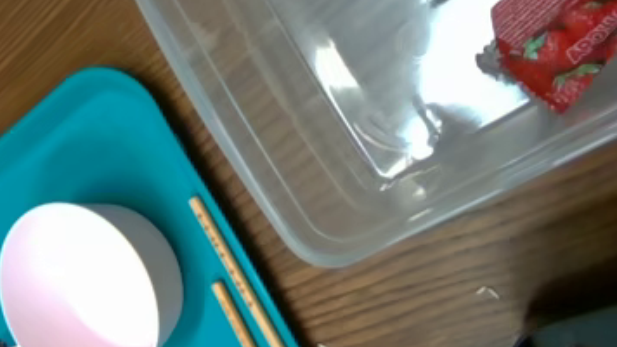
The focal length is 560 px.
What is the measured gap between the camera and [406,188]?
29.3 cm

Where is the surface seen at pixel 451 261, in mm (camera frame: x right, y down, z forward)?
(73, 45, 293)

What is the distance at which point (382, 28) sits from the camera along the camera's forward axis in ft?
0.923

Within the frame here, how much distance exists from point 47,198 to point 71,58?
10.0 cm

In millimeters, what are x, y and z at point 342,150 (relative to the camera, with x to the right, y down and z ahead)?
(17, -12, 298)

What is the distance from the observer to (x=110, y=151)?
0.356 meters

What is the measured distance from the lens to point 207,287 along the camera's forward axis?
34.6 centimetres

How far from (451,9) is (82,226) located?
25.3cm

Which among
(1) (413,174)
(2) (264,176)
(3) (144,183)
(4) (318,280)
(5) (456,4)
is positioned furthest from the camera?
(3) (144,183)

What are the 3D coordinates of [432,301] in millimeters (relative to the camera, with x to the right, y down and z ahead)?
(65, 67, 300)

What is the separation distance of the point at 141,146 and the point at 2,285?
0.122 m

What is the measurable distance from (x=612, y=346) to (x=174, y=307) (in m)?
0.227

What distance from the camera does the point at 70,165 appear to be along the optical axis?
37.0 cm

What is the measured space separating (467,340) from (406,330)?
31mm

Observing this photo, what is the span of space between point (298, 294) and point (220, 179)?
0.081 meters

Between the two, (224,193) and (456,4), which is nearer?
(456,4)

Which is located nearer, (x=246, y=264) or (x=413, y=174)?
(x=413, y=174)

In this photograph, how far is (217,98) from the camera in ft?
0.709

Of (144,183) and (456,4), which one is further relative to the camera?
(144,183)

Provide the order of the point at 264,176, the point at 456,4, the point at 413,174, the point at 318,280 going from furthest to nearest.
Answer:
the point at 318,280
the point at 413,174
the point at 456,4
the point at 264,176

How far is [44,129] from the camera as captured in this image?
0.368m

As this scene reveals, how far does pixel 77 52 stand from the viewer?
35.4 centimetres

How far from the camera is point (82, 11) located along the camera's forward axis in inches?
13.64
